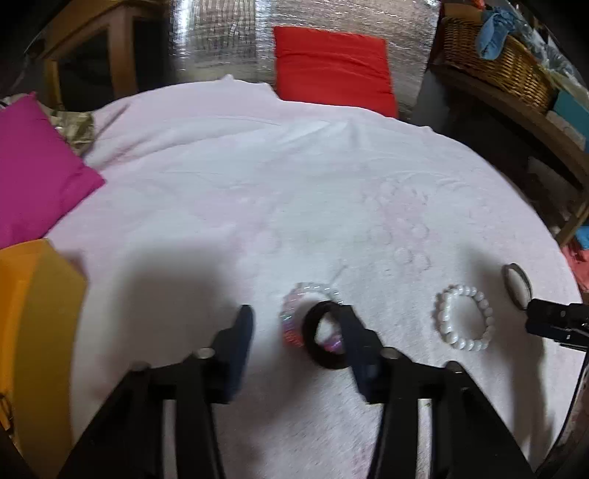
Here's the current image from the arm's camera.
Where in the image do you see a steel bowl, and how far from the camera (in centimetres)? Not in view
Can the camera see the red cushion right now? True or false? True
